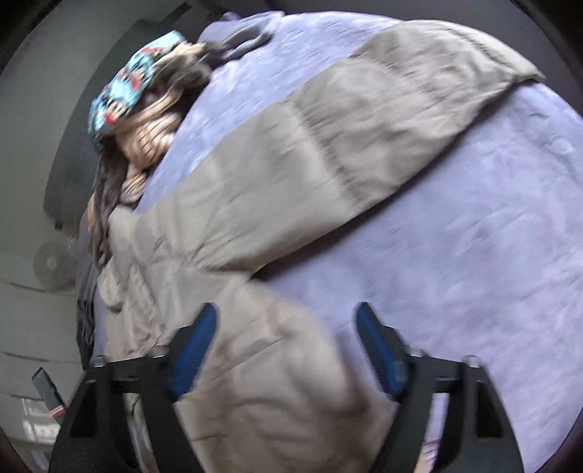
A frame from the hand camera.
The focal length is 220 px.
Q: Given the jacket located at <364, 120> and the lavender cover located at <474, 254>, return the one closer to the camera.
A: the lavender cover
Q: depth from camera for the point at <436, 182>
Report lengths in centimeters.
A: 12.7 centimeters
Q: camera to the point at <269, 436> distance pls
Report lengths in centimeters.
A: 12.7 centimeters
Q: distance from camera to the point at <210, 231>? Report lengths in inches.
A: 8.5 inches
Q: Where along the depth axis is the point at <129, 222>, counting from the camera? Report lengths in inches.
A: 13.0 inches
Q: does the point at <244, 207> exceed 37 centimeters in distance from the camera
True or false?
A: false
